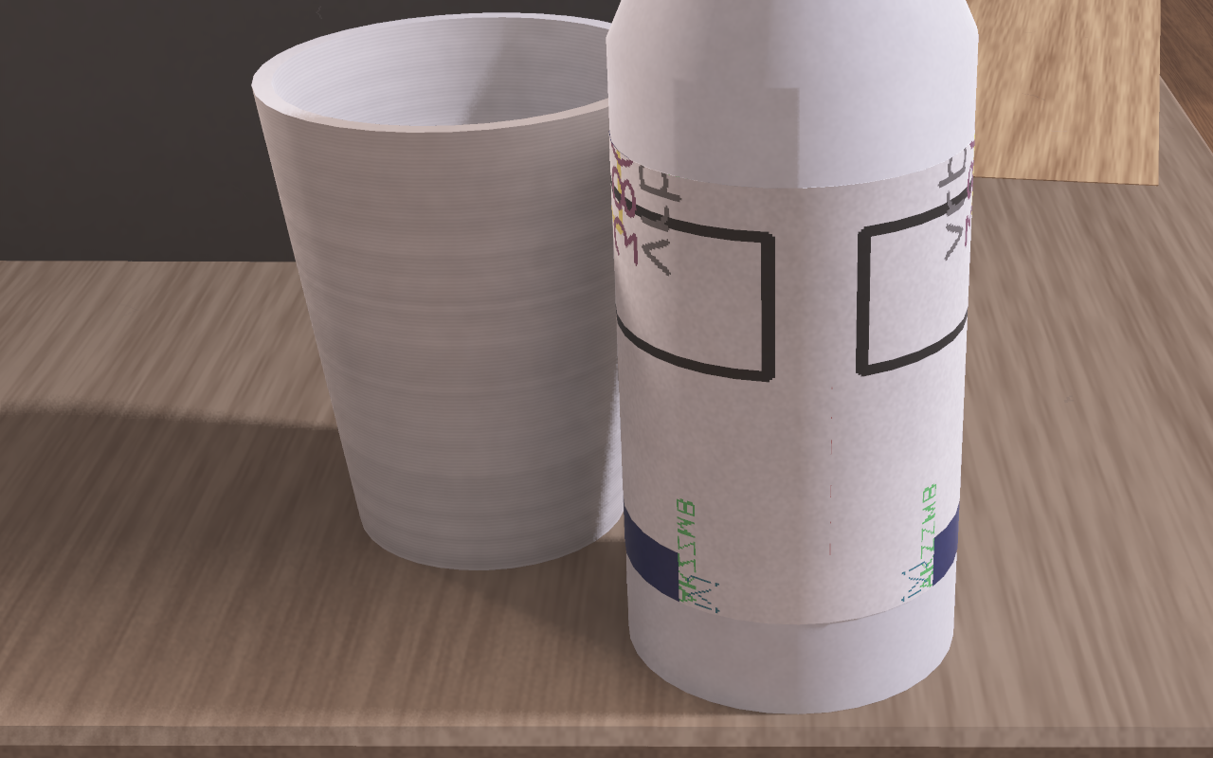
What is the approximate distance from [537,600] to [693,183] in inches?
3.45

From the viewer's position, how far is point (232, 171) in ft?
1.457

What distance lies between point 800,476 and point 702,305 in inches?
1.07

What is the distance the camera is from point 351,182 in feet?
0.954

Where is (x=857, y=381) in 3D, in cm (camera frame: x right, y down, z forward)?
(3.3, 0.0, 26.3)

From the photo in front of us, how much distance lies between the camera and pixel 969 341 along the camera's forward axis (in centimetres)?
39.8

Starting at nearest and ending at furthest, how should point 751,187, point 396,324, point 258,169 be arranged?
1. point 751,187
2. point 396,324
3. point 258,169

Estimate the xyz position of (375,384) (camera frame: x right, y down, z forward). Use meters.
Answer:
(-0.036, 0.001, 0.310)

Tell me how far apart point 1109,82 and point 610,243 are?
11.41 inches

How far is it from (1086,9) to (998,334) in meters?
0.254

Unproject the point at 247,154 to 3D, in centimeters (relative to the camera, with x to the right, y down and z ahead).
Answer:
(-7.9, -5.0, 44.2)

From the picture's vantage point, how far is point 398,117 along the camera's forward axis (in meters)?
0.341

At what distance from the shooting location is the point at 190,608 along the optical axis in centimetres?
31.7

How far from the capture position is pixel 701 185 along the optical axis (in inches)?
10.01

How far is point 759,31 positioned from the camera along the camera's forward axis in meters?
0.246

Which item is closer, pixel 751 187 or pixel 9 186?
pixel 751 187

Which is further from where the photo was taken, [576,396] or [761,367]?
[576,396]

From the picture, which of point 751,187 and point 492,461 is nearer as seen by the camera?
point 751,187

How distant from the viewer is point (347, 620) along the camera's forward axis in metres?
0.312

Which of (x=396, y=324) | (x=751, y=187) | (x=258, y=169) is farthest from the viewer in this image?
(x=258, y=169)

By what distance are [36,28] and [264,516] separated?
150mm

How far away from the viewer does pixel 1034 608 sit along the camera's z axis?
307mm

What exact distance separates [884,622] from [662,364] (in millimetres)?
49
